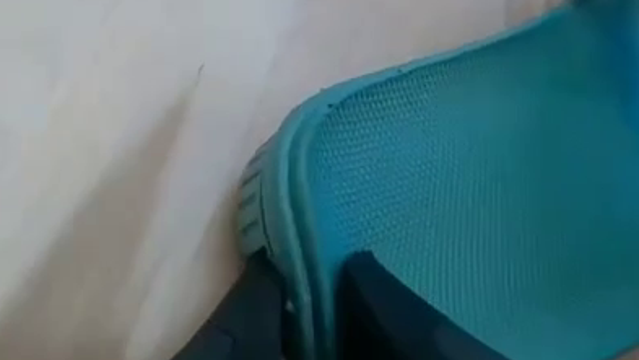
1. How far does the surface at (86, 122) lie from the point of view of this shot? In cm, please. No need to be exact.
Approximately 10cm.
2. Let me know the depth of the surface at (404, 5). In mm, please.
Approximately 156mm.
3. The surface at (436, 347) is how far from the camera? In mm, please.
Approximately 69mm.
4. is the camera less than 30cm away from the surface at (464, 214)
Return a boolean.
True
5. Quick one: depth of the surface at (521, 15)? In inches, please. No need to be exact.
Approximately 7in.
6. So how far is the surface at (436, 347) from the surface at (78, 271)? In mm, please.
Approximately 62mm.
